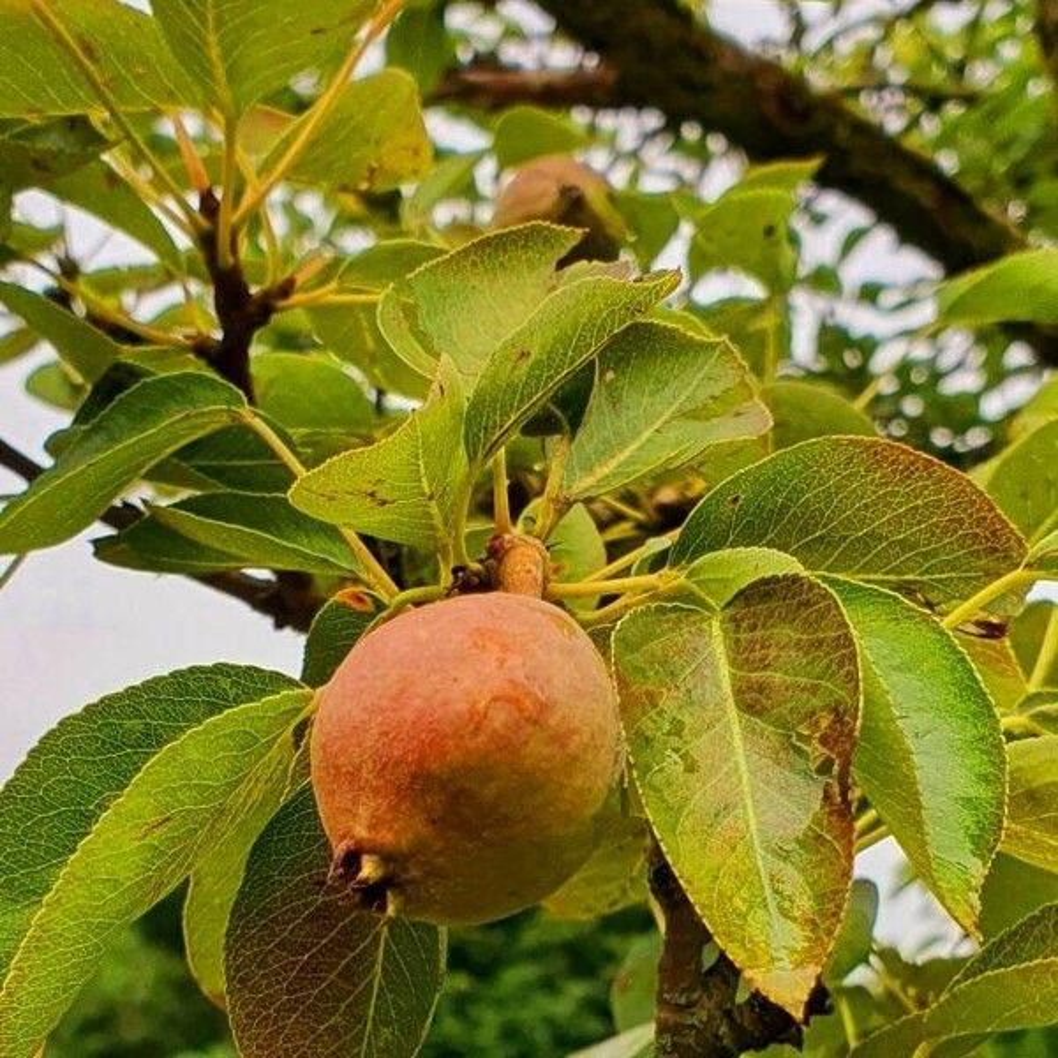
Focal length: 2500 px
The depth at the surface at (x=399, y=736) is 34.2 cm.
Between the unripe pear located at (x=464, y=759) and the leaf with holes located at (x=748, y=766), the distance is 4.3 cm.
A string stretched from the surface at (x=399, y=736) to the surface at (x=57, y=907) would measure 5.8 cm.
The estimated depth of the leaf with holes located at (x=748, y=766) from the camera is 35.5 cm.
The distance between the camera and the unripe pear located at (x=464, y=759) comes out to 33.9 cm.
By my estimate, the surface at (x=670, y=718) is 36.1 cm from the camera.
Taking depth into account, the surface at (x=538, y=621) and the surface at (x=670, y=718) are 2.4 cm apart.
